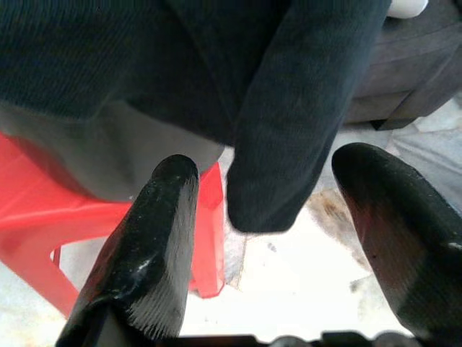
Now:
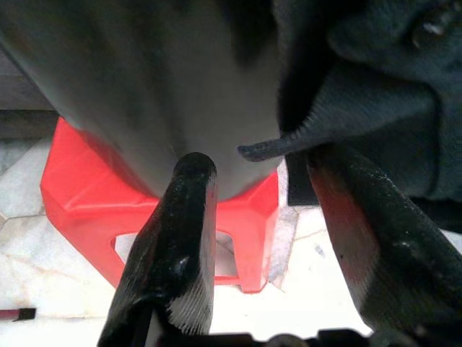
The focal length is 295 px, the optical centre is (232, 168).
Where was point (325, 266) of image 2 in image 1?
[278, 261]
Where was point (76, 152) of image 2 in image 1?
[3, 161]
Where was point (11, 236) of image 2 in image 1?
out of view
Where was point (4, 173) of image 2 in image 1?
out of view
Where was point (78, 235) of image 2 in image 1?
[9, 250]
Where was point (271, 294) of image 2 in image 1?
[230, 296]
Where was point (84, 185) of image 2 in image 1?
[13, 194]
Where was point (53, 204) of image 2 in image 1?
out of view
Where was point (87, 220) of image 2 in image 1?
[19, 231]
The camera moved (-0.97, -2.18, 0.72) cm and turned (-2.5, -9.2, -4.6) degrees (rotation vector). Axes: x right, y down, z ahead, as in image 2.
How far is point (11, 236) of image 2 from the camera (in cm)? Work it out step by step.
Match in image 1: out of view, so can't triangulate
Depth ≈ 71.2 cm
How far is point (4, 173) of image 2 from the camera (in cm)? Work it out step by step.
Match in image 1: out of view, so can't triangulate
Depth ≈ 80.5 cm
